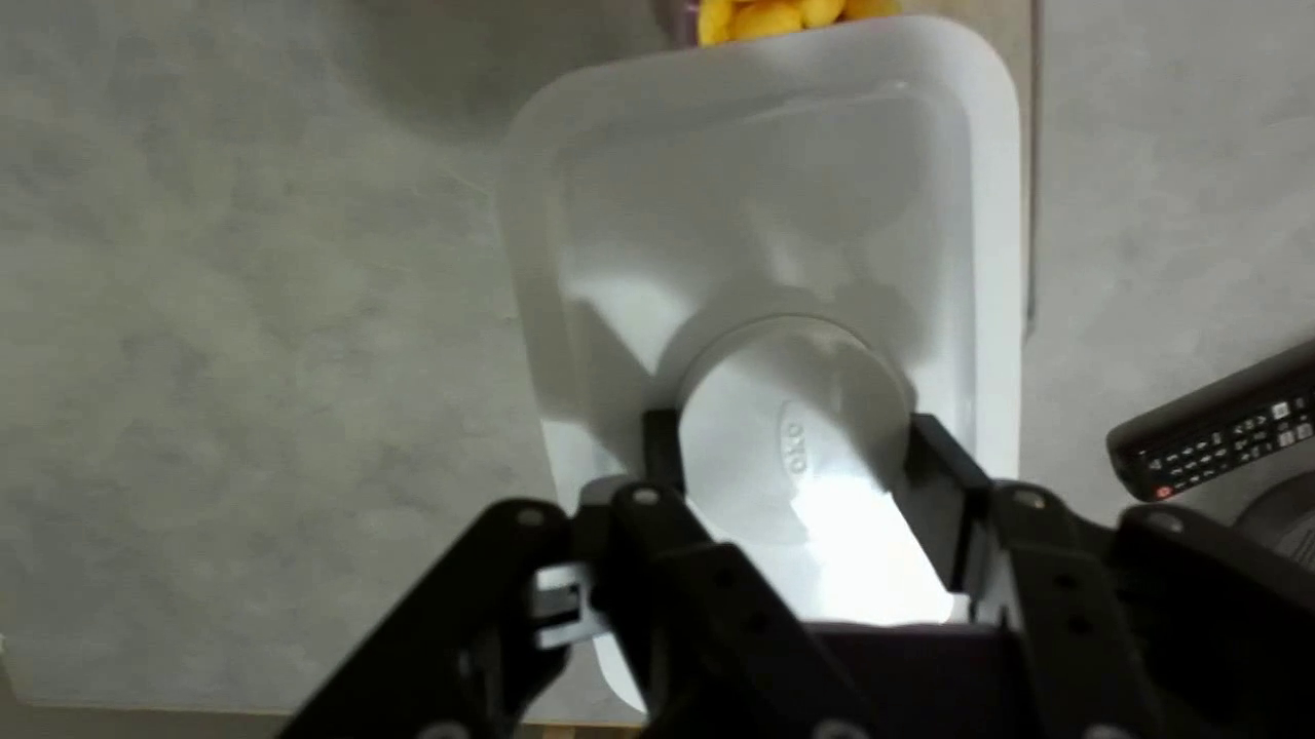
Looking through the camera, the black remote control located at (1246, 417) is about 17.9 inches away.
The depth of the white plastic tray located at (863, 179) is 5.9 inches.
